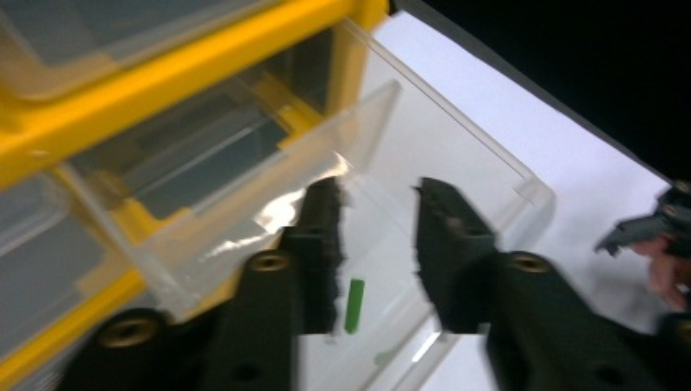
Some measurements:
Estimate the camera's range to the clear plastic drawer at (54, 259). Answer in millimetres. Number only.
129
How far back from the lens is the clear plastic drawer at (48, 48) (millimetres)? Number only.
85
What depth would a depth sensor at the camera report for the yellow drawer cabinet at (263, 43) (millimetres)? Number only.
123
